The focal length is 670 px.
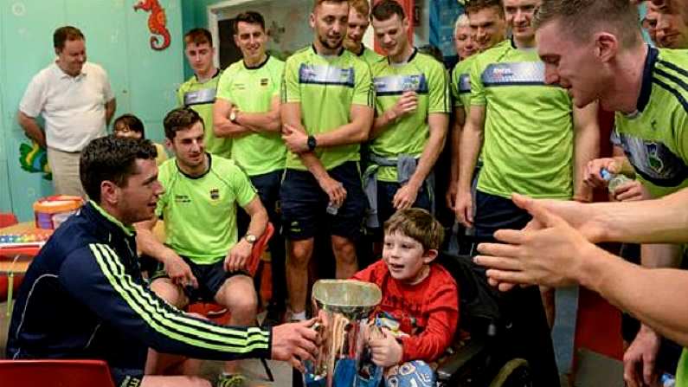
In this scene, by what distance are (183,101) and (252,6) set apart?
6.28ft

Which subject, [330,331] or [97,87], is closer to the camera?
[330,331]

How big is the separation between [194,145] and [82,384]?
5.49 feet

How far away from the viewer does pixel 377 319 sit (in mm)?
2244

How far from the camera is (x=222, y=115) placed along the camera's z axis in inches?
143

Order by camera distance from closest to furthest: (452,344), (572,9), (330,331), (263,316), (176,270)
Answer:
(572,9) → (330,331) → (452,344) → (176,270) → (263,316)

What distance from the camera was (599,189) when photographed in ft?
8.65

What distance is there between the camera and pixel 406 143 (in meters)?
3.25

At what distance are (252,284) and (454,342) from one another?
1022 millimetres

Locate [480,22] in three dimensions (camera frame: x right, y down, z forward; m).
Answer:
(0.65, -0.81, 3.17)

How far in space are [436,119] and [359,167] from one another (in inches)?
18.6

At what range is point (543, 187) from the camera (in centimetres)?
279

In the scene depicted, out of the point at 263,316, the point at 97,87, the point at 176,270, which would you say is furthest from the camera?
the point at 97,87

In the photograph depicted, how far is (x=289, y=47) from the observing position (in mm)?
5504

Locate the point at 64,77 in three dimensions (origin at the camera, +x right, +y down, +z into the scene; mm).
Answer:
(-1980, -821, 4715)

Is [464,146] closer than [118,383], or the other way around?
[118,383]

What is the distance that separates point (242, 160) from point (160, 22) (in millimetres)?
2463

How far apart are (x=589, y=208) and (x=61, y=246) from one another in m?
1.42

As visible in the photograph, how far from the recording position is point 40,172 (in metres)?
4.96

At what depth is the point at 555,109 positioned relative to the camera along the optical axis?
8.93 feet

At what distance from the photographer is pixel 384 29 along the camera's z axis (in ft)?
10.5

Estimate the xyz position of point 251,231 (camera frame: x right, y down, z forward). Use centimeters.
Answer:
(-42, 17, 303)

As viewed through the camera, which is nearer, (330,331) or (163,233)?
(330,331)
